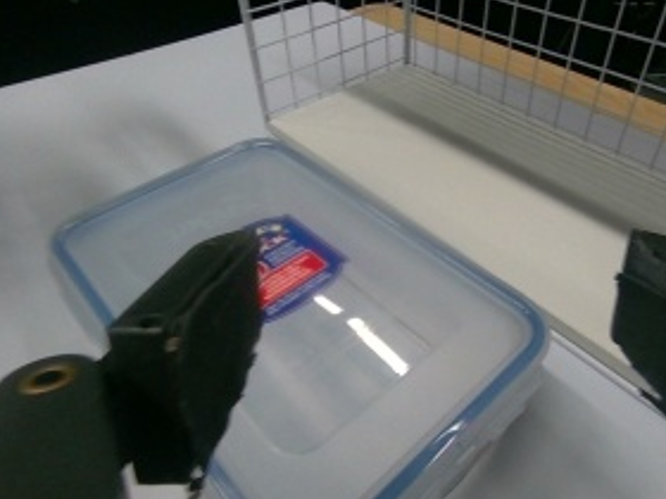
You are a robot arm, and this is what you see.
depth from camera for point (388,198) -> It's roughly 0.327 m from the lens.
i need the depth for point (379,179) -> Maybe 0.343 m.
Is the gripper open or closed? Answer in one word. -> Open
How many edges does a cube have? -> Twelve edges
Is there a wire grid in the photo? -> Yes, there is a wire grid near the top of the photo.
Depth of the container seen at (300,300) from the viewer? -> The camera is 0.196 m from the container seen at (300,300).
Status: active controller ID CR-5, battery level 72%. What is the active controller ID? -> The active controller ID is CR-5.
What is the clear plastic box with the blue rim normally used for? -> It is normally used for storing food or other small items.
